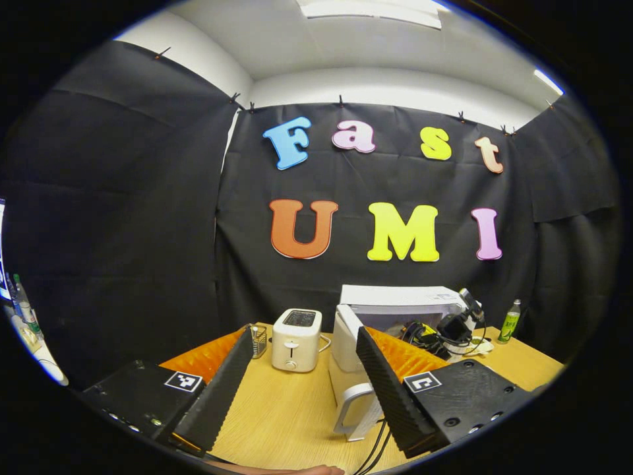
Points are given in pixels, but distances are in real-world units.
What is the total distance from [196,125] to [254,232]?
0.656 metres

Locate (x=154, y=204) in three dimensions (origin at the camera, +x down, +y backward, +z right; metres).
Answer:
(-0.143, -0.613, -0.605)

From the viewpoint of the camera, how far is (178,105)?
0.592 meters

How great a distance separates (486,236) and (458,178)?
359 millimetres

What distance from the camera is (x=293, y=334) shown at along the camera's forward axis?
0.467 metres

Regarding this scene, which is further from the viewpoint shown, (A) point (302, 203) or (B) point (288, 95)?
(B) point (288, 95)

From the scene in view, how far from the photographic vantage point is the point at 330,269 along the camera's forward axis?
90.5 cm

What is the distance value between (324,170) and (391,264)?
583mm

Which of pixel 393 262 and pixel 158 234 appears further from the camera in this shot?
pixel 393 262

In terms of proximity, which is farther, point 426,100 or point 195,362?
point 426,100

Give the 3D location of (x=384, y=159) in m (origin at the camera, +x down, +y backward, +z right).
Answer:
(-0.436, -0.936, 0.336)

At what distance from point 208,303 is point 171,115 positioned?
981mm

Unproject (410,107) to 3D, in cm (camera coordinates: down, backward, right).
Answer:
(-87.6, -94.1, 56.4)

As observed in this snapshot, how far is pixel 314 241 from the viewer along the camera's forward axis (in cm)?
92.4

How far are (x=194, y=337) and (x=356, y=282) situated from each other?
0.806 m

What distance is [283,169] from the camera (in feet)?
3.203

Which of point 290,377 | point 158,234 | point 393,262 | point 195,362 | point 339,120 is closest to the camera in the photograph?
point 195,362

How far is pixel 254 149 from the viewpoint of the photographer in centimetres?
98.7

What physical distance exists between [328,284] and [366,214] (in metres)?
0.389

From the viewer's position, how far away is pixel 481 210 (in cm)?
80.7

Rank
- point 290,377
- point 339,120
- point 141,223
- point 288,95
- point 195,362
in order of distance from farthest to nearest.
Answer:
point 288,95 > point 339,120 > point 141,223 > point 290,377 > point 195,362

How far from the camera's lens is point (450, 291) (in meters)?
0.571

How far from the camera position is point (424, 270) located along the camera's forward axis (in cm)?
84.0
